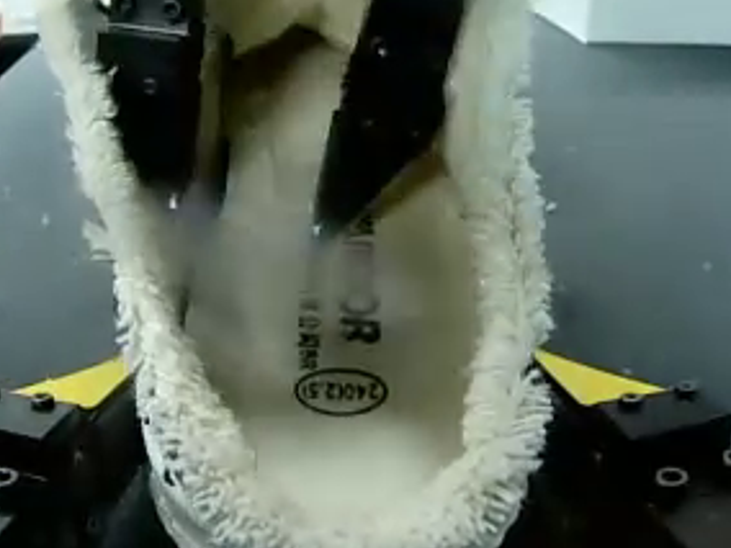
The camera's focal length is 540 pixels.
pixel x=680, y=109 distance to camera:
248 mm
farther from camera (pixel x=634, y=217 vs pixel x=315, y=276):
Pixel x=634, y=217
d_depth(pixel x=63, y=271, pixel x=451, y=443):
61 mm
camera depth of pixel x=572, y=186:
196 mm
sensor-to-pixel x=554, y=317 distance:
147 mm
pixel x=572, y=186 to pixel x=315, y=276 dist:
119 mm
measured distance pixel x=634, y=217 to pixel x=680, y=109:
117 mm
